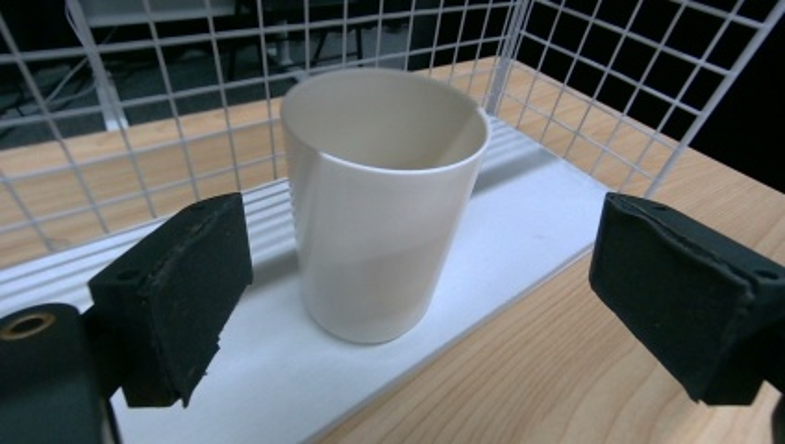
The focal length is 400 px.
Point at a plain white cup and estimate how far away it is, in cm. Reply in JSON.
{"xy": [386, 202], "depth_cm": 12.1}
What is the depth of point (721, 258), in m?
0.07
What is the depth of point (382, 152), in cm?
18.4
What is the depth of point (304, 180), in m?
0.13
